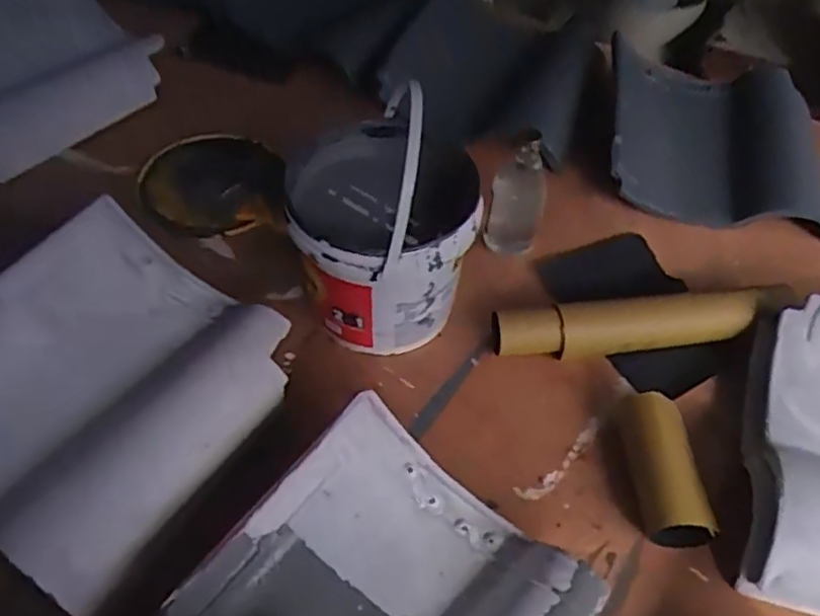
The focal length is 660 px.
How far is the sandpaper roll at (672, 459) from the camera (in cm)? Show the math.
Edges: (635, 392), (687, 547)
Physical size ≈ 16.0 cm
Size in pixels = √((687 - 635)² + (547 - 392)²) = 163 px
Distance from the camera = focal length × physical size / size in pixels = 660 × 16.0 / 163 = 64.8 cm
